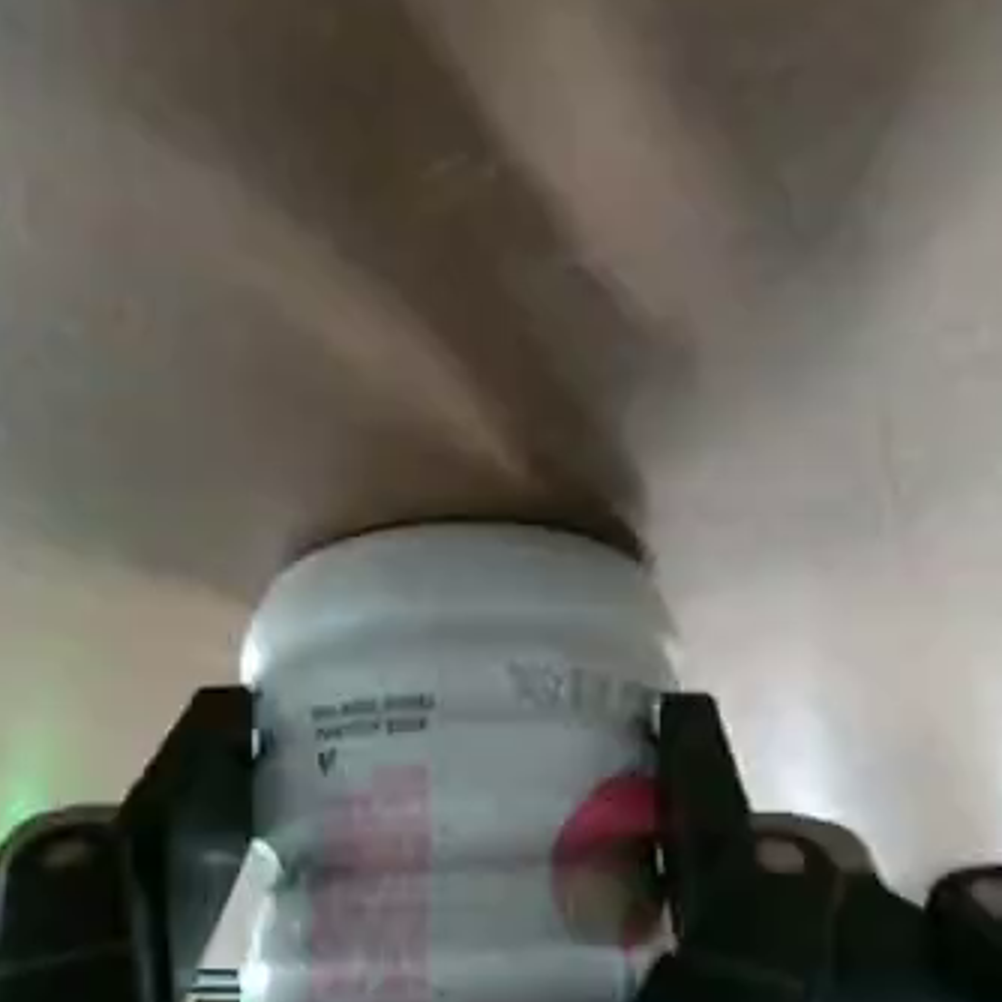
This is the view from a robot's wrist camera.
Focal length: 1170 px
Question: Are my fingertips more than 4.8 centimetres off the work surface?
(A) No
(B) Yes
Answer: A

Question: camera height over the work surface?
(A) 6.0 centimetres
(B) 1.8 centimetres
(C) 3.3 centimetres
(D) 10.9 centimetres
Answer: A

